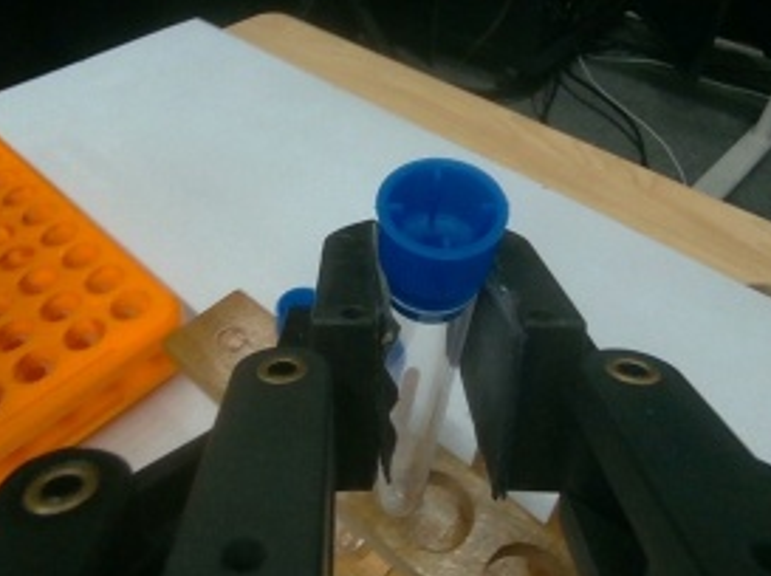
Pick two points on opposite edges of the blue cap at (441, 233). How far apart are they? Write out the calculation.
Physical size ≈ 2.0 cm
Edges: (441, 159), (441, 312)
Apparent size = 312 - 159 = 153 px
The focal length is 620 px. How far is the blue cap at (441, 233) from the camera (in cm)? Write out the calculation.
Depth = focal length × physical size / apparent size = 620 × 2.0 / 153 = 8.1 cm
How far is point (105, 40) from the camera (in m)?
1.189
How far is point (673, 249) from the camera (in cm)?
36.9
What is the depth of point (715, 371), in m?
0.305
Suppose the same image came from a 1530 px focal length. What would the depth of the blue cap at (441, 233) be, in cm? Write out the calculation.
Depth = focal length × physical size / apparent size = 1530 × 2.0 / 153 = 20.0 cm
